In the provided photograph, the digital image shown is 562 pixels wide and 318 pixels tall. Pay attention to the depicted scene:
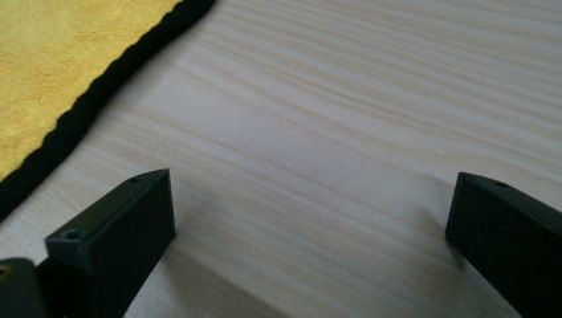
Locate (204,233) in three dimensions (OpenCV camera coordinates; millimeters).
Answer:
(-26, 26, 99)

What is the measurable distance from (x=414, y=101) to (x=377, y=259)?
0.07 metres

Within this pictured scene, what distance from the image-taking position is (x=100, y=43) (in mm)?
135

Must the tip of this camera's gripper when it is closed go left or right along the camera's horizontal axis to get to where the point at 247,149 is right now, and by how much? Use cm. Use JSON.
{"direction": "left", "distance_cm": 2.2}

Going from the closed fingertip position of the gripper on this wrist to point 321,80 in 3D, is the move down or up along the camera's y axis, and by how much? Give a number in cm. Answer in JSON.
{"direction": "up", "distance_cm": 4.2}

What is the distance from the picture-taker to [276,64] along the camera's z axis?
134 mm

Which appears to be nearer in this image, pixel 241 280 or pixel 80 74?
pixel 241 280

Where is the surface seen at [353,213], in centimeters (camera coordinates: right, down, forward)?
(2.6, 2.0, 10.2)

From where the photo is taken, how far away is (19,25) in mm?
144

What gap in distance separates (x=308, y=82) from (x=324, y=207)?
58mm

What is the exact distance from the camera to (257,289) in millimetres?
91

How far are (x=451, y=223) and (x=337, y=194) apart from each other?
38 mm

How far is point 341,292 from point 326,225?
2.1 centimetres

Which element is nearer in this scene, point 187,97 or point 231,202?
point 231,202

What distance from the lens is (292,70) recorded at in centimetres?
13.2

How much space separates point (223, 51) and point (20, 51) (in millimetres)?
96

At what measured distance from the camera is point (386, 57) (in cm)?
13.6

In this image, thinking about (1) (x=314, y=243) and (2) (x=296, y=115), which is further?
(2) (x=296, y=115)

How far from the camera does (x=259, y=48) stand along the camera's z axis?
139 millimetres

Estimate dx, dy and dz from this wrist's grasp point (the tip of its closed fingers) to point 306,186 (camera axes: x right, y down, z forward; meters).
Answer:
(0.001, 0.004, -0.005)

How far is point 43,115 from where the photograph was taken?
116mm

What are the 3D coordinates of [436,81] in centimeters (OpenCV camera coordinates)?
(7.1, -3.5, 13.0)

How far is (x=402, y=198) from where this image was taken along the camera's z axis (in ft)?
0.34

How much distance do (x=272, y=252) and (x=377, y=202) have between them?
0.04 m

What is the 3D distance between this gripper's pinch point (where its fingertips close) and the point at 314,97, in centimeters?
3.6
